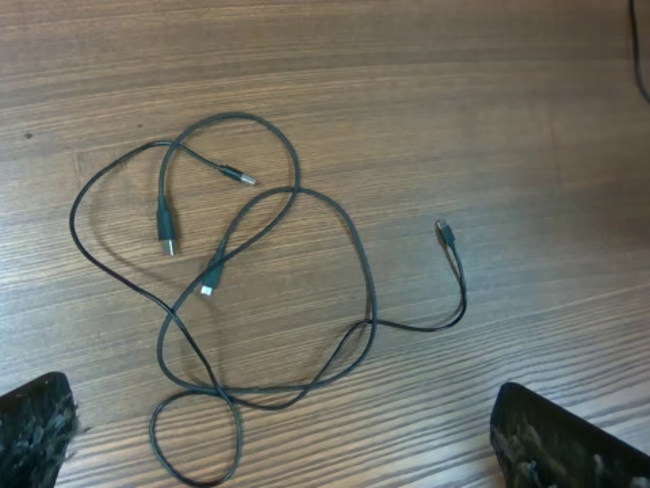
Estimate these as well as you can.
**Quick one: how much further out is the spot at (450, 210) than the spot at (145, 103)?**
~9 centimetres.

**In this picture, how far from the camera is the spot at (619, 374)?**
~50 centimetres.

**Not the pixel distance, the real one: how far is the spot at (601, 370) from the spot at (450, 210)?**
~25 centimetres.

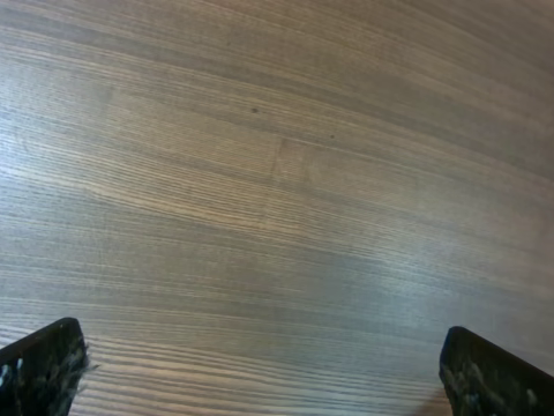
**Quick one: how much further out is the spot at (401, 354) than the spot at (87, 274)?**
~10 centimetres.

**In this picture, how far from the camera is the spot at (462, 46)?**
~45 centimetres.

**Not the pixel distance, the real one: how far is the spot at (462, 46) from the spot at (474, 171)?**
~15 centimetres.

